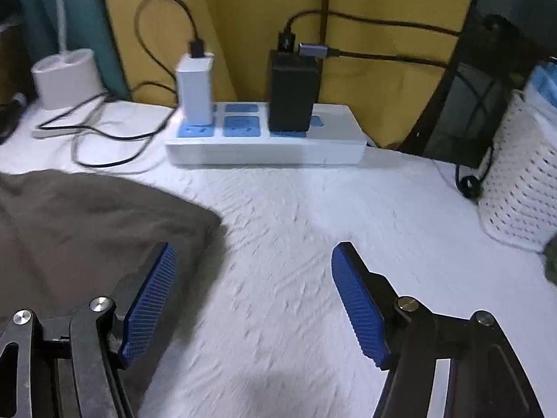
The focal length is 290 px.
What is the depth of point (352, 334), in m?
0.150
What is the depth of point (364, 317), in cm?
7.8
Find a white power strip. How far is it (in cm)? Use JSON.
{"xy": [239, 136], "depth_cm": 24.6}
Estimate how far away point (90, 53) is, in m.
0.287
